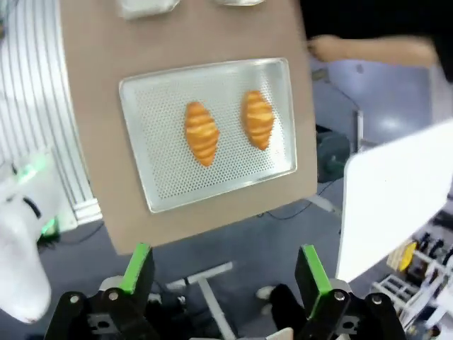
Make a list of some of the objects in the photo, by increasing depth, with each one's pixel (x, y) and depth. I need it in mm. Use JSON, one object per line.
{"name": "perforated metal tray", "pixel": [153, 105], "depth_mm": 520}
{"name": "golden croissant", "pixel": [202, 133], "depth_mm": 528}
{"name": "golden croissant", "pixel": [258, 117], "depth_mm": 569}
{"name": "white board", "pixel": [391, 190], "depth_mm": 938}
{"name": "yellow object", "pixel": [408, 256], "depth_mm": 2648}

